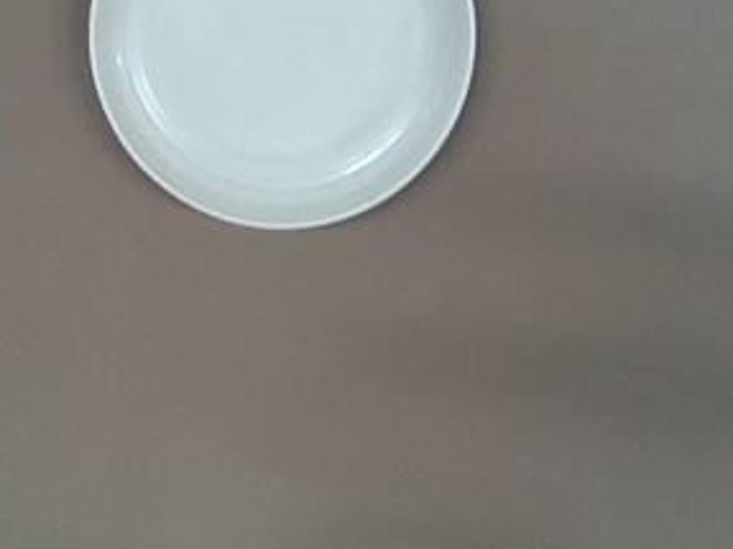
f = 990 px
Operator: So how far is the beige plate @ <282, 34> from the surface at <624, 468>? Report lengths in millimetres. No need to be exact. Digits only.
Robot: 332
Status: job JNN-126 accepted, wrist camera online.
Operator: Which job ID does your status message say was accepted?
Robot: The accepted job ID is JNN-126.
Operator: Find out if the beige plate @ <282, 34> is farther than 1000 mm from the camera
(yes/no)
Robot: No.
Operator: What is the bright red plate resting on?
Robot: The plate isn't bright red but a pale, whitish colour, and it rests on a plain grey-brown surface.
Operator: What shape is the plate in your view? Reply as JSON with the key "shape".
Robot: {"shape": "round"}
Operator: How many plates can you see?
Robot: You can see one plate.
